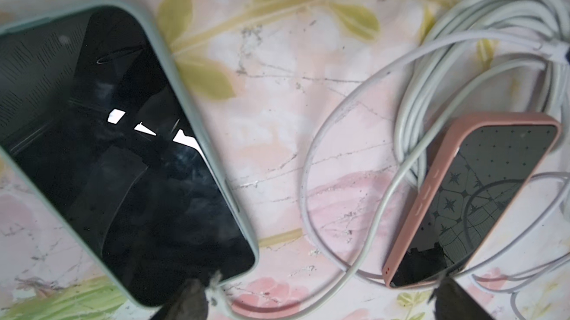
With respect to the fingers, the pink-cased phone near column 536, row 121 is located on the right.
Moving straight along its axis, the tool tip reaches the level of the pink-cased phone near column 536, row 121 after 8.3 cm.
